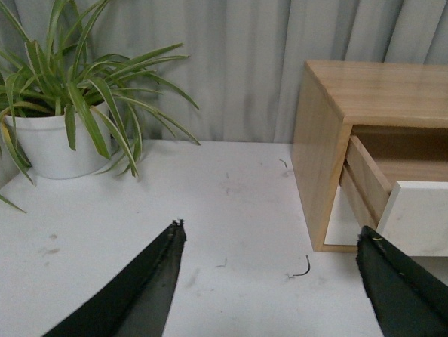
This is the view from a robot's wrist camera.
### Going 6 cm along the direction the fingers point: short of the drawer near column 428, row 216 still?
yep

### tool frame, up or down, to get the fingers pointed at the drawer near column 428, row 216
down

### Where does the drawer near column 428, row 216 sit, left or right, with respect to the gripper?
right

